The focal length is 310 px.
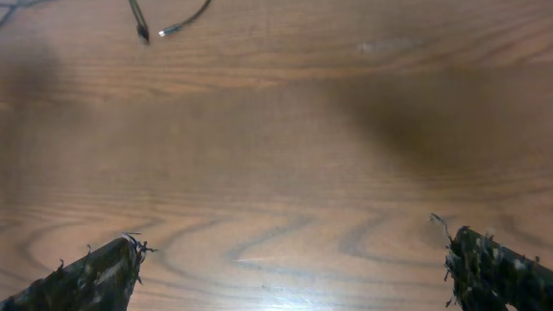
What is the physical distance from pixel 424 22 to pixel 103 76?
1.560 ft

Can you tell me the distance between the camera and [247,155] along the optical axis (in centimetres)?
40.5

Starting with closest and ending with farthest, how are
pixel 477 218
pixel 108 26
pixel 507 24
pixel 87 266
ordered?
pixel 87 266
pixel 477 218
pixel 507 24
pixel 108 26

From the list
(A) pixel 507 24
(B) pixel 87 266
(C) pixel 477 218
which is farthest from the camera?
(A) pixel 507 24

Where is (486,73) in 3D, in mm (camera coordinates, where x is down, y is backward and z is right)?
(-100, -369, 256)

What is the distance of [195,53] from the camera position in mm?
463

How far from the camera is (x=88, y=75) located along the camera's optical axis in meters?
0.492

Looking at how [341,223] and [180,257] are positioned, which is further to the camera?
[180,257]

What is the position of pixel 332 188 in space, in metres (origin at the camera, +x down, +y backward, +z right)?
(0.040, -0.373, 0.068)

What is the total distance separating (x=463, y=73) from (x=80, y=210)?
1.754 ft

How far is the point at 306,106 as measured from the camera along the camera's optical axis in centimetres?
40.6

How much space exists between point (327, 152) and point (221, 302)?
8.60 inches

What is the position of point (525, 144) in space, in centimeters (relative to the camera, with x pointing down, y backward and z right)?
(-1.2, -34.1, 28.2)

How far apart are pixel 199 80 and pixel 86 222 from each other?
24.7cm

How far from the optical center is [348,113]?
392mm

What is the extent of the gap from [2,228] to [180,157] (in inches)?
10.99

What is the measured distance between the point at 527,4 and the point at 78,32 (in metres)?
0.665

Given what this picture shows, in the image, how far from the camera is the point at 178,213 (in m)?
0.404

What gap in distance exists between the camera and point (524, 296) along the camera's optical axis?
6.5cm

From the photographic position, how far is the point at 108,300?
85 mm

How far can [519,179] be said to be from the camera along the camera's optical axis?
1.094ft

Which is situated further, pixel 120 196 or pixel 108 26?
pixel 108 26

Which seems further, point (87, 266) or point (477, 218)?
point (477, 218)
